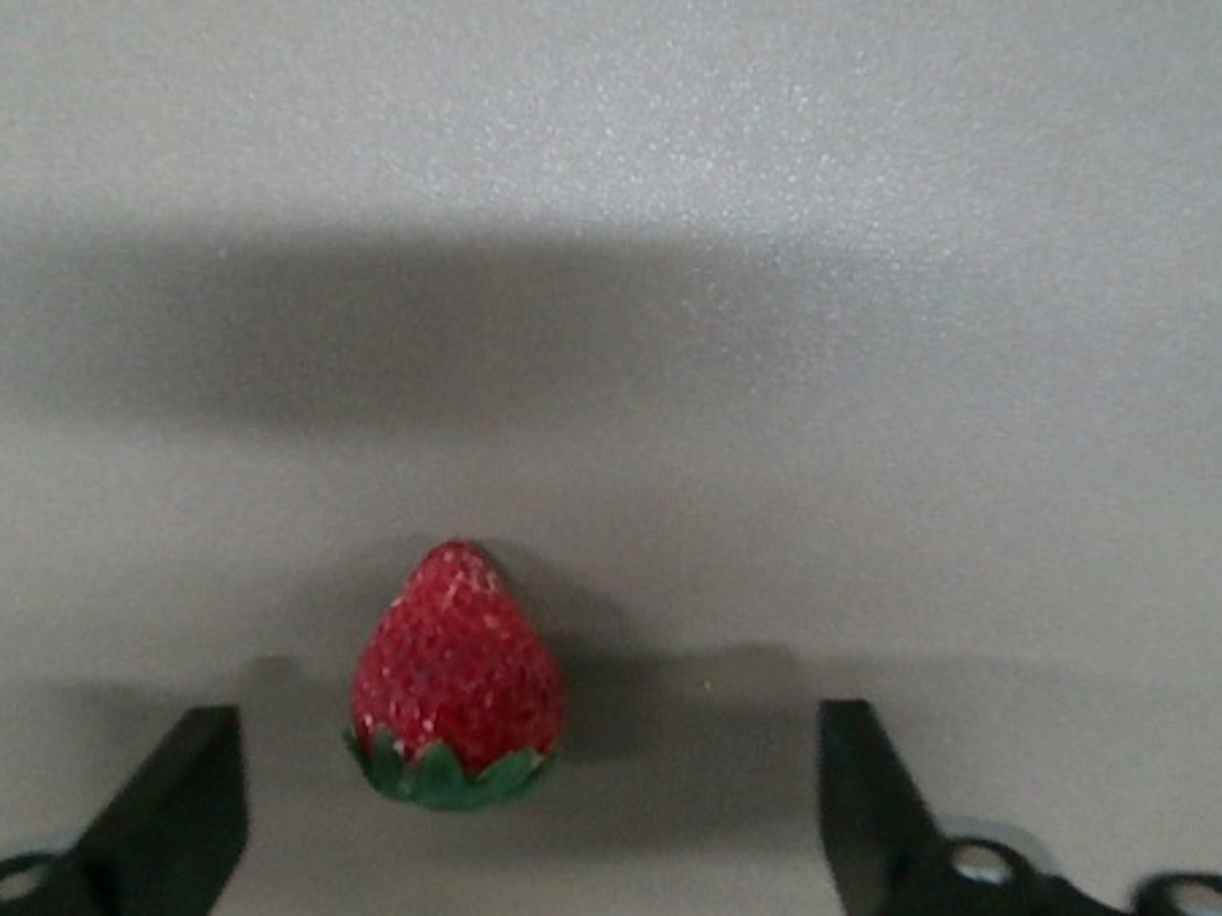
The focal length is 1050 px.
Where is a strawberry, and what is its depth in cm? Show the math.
Position in the image: (461, 692)
Endpoints: (396, 794), (519, 609)
Span in the image = √((519 - 396)² + (794 - 609)²) = 222 px
Actual span ≈ 3.1 cm
Distance from the camera = focal length × actual span / span in the image = 1050 × 3.1 / 222 = 14.7 cm
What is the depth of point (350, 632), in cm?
16.4
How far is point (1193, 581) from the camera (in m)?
0.167
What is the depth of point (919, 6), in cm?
15.7
